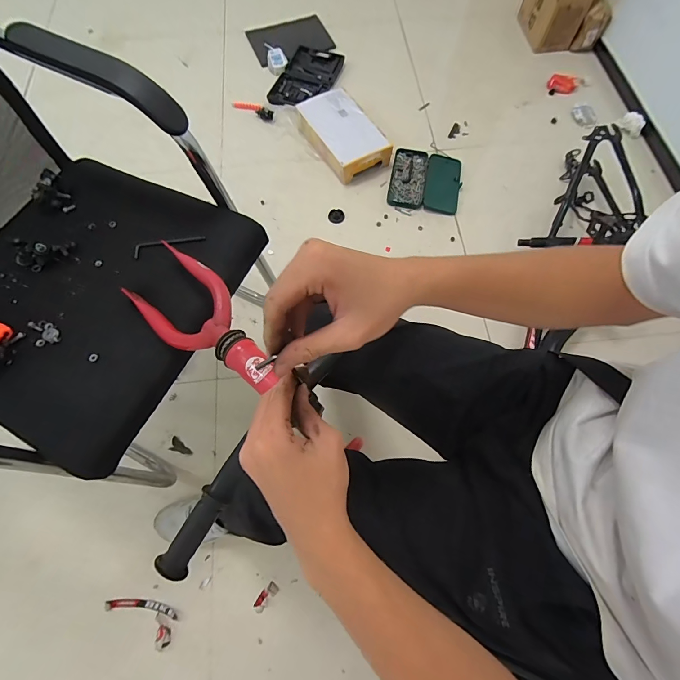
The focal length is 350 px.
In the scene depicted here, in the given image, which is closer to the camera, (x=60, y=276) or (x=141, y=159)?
(x=60, y=276)

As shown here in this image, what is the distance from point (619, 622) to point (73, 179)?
98.1cm

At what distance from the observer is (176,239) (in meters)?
0.596

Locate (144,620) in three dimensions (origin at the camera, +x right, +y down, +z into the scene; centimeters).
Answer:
(-43.3, 62.1, 77.5)

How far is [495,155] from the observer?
1315 mm

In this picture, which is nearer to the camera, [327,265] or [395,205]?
[327,265]

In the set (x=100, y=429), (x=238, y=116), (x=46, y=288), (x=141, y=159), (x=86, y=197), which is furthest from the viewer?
(x=238, y=116)

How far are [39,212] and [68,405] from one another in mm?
378

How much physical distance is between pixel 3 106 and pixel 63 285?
321 millimetres

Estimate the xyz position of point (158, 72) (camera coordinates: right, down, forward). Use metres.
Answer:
(-0.710, -1.048, 1.372)

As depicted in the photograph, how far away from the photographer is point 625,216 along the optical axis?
1.084 m

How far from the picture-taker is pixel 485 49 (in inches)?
58.09

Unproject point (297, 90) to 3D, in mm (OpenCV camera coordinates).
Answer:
(-167, -984, 1378)

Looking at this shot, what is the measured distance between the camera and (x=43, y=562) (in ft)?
2.677

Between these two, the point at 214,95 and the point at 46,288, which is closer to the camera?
the point at 46,288

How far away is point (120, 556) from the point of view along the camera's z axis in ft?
2.709

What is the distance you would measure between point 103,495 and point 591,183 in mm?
1753

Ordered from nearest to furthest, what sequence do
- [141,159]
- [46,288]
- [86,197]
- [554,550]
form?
1. [554,550]
2. [46,288]
3. [86,197]
4. [141,159]

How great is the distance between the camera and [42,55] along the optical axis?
0.477m

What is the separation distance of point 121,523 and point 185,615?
0.259m

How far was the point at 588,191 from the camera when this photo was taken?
121.9 cm

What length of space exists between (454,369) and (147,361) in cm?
46.1

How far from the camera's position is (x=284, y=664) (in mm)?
751
